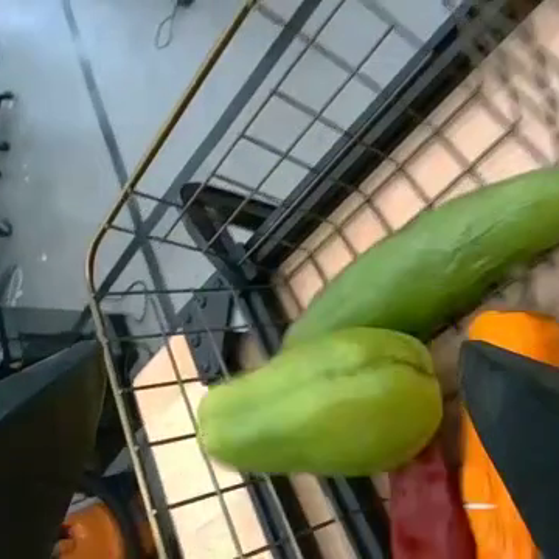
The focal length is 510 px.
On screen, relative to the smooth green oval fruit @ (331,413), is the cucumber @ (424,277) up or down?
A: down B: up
B: up
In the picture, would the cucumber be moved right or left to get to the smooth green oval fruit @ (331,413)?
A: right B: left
B: left
